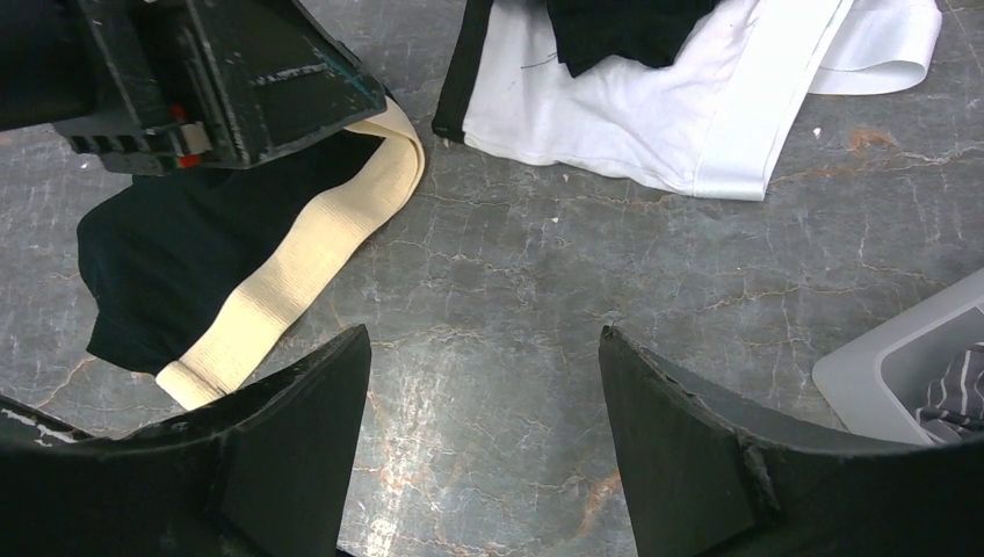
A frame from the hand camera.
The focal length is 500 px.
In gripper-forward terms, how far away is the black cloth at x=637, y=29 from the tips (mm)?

175 millimetres.

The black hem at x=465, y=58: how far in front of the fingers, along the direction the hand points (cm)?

20.1 centimetres.

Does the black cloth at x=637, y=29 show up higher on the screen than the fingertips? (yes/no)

Yes.

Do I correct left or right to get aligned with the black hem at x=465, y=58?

Left.

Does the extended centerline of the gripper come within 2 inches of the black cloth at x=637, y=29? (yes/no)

No.

